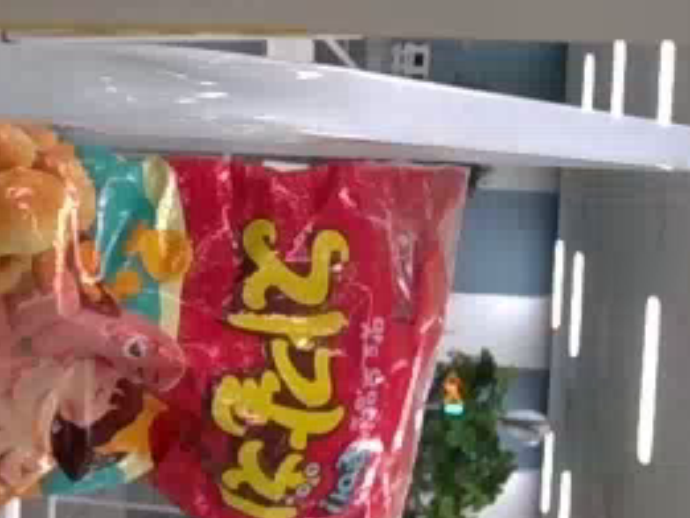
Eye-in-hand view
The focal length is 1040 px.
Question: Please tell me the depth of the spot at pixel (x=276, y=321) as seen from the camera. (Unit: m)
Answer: 0.392 metres.

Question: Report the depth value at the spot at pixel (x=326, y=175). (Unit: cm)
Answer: 41.4 centimetres.

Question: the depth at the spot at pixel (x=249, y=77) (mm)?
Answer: 196 millimetres.

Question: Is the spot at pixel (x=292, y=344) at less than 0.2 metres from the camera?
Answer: Nope.

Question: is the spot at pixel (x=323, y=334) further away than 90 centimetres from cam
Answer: Nope.

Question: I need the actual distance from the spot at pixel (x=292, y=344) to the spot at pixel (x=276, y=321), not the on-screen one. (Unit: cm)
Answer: 1.1 centimetres.

